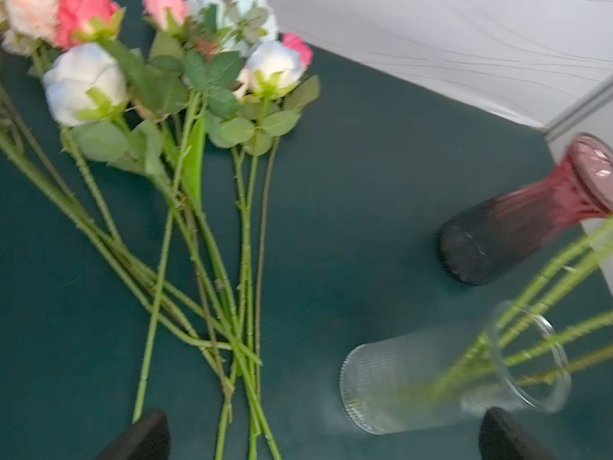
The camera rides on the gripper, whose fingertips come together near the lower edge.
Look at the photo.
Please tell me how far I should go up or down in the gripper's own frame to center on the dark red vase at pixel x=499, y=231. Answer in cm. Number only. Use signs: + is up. -10.3
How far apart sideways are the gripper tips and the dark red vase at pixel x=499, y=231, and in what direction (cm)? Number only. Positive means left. -22.1
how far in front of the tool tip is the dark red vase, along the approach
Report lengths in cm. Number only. 32.8
